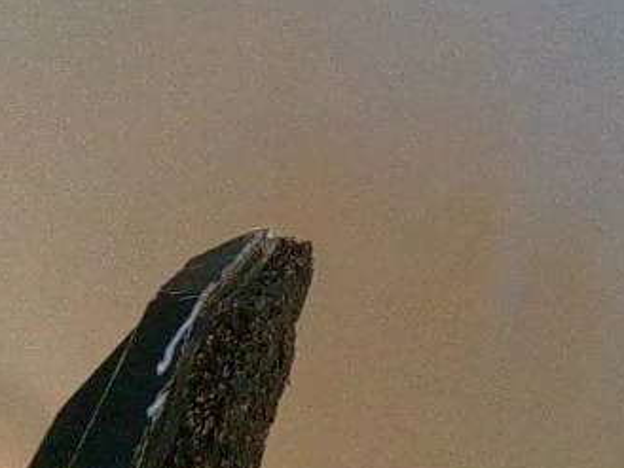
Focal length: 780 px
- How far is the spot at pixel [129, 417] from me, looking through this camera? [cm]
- Approximately 7.6 centimetres.
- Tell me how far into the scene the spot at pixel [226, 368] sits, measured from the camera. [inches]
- 3.5 inches or so.
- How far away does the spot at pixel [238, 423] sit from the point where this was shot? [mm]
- I'd estimate 93 millimetres.
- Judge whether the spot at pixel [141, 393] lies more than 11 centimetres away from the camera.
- no
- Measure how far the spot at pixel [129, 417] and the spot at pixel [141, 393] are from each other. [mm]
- About 3 millimetres.
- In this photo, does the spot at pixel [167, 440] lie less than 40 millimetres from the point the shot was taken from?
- no
